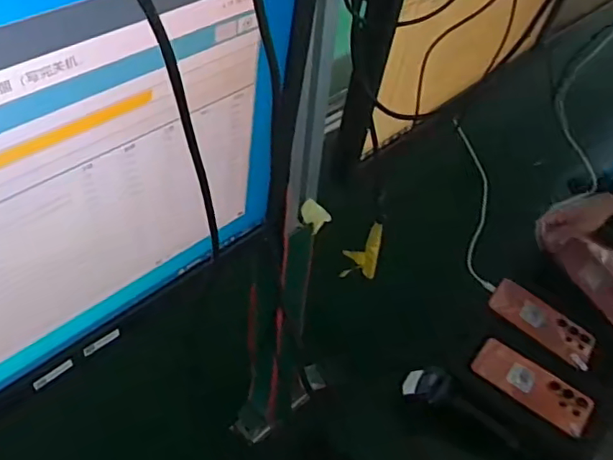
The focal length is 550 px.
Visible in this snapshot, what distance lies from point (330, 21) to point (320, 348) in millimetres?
576

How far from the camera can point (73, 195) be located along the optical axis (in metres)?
0.305

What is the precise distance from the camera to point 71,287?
1.199 feet

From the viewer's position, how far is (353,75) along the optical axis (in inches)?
18.78

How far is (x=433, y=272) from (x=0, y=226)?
680mm

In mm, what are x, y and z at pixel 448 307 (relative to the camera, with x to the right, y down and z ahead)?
(217, 118, 862)

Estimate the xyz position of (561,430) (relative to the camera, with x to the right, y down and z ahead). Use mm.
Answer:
(335, 265, 752)

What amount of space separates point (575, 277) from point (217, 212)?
2.213 ft

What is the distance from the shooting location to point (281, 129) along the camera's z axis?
1.417 feet

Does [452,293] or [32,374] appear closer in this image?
[32,374]

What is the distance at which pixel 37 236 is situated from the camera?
31.0 cm

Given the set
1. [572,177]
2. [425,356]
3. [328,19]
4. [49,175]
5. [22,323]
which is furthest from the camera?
[572,177]

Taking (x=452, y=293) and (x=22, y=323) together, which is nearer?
(x=22, y=323)

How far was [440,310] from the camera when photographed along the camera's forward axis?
85.0 centimetres

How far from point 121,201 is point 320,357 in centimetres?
58.7

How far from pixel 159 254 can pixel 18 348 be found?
0.379 feet

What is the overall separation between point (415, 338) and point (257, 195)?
46.4 centimetres

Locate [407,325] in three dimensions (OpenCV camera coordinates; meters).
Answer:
(0.151, 0.144, 0.840)

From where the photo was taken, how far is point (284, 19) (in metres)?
0.345

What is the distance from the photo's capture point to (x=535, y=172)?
0.985 m

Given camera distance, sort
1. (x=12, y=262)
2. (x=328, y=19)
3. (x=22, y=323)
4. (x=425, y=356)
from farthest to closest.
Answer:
1. (x=425, y=356)
2. (x=328, y=19)
3. (x=22, y=323)
4. (x=12, y=262)

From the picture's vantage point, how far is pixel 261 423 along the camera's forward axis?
0.772m

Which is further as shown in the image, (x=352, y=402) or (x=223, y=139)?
(x=352, y=402)
